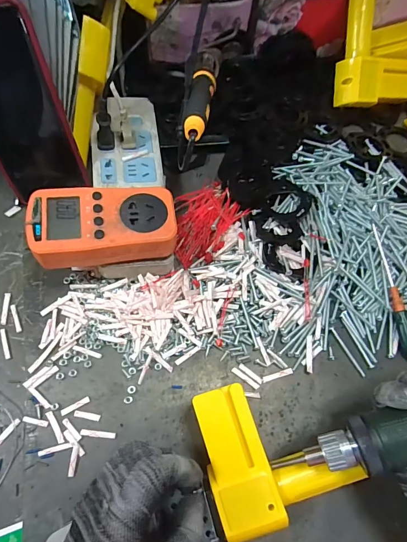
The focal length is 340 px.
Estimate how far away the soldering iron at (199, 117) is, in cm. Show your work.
Edges: (203, 50), (186, 169)
Actual span across the view ≈ 10.9 cm
Span in the image = √((203 − 186)² + (169 − 50)²) = 120 px
Distance from the camera = focal length × actual span ÷ span in the image = 340 × 10.9 ÷ 120 = 30.9 cm
